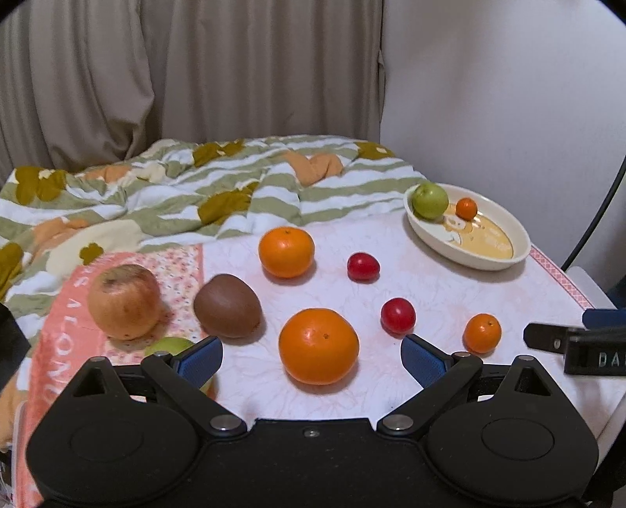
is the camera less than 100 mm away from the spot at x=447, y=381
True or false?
true
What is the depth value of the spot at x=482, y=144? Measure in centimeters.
about 82.8 cm
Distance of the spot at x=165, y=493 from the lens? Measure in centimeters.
about 3.7 cm
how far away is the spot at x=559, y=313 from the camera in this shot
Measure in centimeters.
about 27.4 cm
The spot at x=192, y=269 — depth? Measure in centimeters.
about 30.9 cm
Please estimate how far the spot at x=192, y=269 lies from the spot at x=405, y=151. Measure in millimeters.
about 1232 mm
